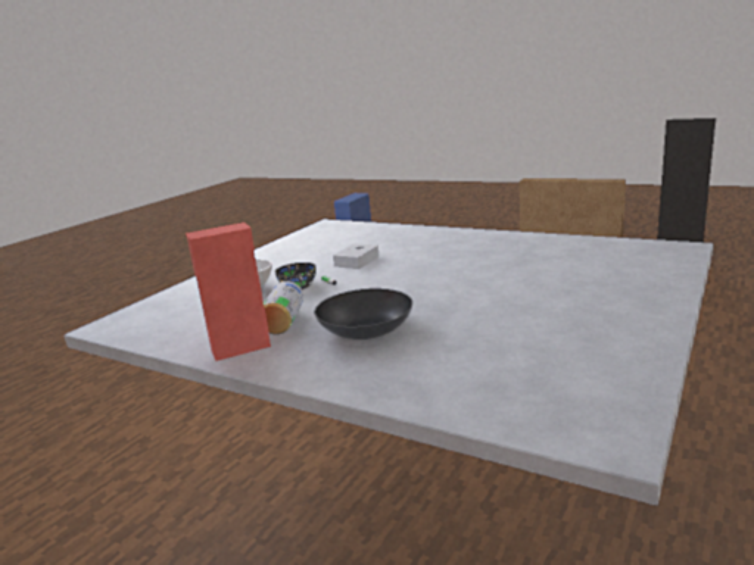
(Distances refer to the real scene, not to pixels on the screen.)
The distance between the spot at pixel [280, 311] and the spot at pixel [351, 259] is 37.7 centimetres.
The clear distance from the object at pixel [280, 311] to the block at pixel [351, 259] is 25.3 centimetres.
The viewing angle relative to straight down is 70 degrees.
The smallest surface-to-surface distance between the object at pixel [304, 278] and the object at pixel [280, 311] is 9.3 centimetres.
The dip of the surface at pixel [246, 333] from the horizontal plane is 90 degrees.
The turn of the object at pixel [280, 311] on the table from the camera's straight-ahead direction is 7 degrees.
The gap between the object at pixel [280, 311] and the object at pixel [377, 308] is 4.8 centimetres.
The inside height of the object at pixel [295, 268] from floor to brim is 4.2 centimetres.
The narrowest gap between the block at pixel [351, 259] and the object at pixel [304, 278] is 9.3 centimetres.
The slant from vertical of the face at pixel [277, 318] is 0 degrees.
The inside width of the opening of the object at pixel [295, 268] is 9.6 centimetres.
